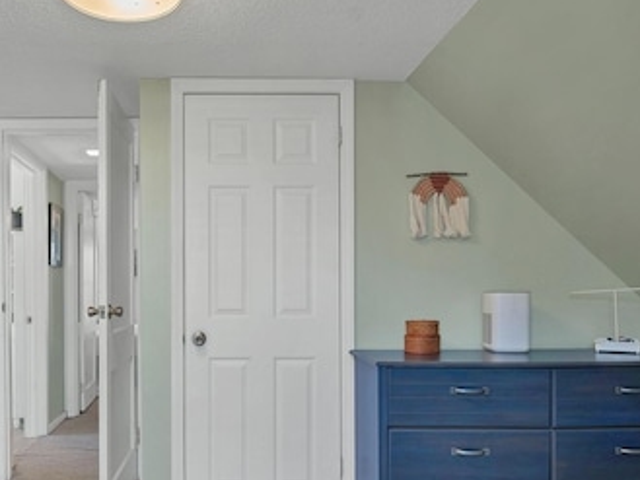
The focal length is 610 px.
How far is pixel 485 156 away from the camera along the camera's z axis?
9.93 feet

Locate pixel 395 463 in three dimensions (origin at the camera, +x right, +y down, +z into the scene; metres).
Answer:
(0.28, 0.86, 2.33)

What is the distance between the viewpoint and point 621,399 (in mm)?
2471

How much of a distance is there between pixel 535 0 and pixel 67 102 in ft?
7.01

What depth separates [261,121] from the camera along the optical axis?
288 cm

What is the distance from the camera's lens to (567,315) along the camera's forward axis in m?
2.99

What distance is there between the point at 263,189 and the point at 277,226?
18 centimetres

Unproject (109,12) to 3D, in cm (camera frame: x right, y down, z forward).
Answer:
(-62, -66, 176)

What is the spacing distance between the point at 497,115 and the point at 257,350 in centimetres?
142

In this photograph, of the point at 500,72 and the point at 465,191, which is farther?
the point at 465,191

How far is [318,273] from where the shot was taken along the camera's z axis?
9.40 ft

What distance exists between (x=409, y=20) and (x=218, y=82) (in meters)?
0.90

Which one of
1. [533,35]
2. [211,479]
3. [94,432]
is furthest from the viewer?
[94,432]

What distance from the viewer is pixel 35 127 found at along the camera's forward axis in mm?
3255

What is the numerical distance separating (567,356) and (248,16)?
1.82 meters

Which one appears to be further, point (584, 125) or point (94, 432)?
point (94, 432)

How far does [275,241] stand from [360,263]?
1.35 feet

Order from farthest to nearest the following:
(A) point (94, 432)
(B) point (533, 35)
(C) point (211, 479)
1. (A) point (94, 432)
2. (C) point (211, 479)
3. (B) point (533, 35)

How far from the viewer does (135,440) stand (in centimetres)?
325

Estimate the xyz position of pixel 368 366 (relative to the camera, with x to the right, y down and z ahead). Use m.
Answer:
(0.19, 0.53, 2.56)

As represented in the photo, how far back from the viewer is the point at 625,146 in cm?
234

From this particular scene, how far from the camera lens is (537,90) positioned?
2.44 metres

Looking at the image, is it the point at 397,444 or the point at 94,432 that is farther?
the point at 94,432
